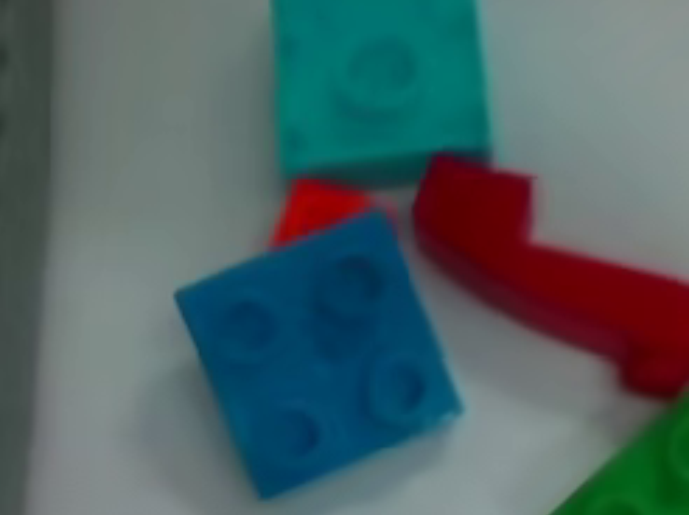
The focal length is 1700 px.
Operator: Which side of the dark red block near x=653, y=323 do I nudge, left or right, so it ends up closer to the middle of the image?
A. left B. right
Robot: B
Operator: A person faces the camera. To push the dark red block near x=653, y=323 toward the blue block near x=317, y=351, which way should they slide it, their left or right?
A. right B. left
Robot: A
